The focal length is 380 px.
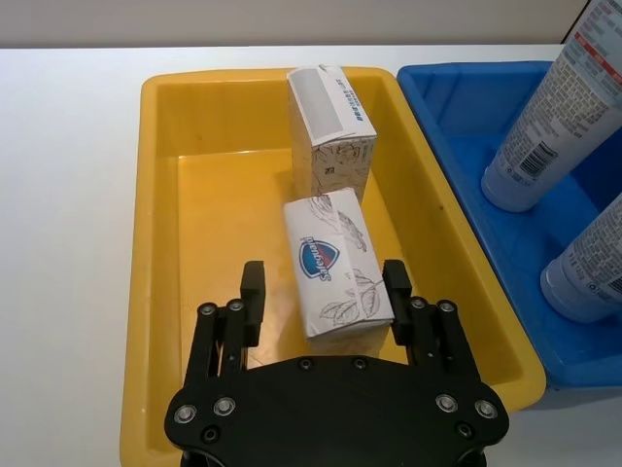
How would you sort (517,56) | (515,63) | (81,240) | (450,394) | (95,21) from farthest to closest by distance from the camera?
(517,56), (95,21), (515,63), (81,240), (450,394)

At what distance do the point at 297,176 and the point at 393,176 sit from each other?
0.250ft

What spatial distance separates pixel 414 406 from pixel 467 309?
0.13 meters

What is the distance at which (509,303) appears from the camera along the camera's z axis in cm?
19.8

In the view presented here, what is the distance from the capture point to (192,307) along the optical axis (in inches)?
9.93

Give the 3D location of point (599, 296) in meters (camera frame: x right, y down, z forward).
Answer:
(0.182, 0.039, 0.239)

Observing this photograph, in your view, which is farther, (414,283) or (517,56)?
(517,56)

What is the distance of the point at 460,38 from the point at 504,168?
0.23 metres

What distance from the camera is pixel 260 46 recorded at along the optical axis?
1.332 feet

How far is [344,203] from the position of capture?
164 millimetres

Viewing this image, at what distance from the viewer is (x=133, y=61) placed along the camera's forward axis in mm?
372

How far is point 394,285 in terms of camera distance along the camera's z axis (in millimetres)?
155

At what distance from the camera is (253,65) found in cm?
39.0

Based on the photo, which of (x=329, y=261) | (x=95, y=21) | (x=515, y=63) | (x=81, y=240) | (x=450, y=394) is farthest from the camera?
(x=95, y=21)

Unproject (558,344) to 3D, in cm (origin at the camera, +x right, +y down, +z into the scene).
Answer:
(17.0, 7.6, 25.9)

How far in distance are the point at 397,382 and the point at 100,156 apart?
307mm

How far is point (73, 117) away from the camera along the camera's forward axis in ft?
1.09

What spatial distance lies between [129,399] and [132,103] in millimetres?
283

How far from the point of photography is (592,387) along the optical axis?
7.04 inches

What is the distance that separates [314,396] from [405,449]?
0.03m

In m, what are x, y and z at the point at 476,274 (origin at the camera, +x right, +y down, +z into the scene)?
(0.089, 0.022, 0.203)

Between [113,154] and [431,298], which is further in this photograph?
[113,154]

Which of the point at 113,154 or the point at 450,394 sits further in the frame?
the point at 113,154
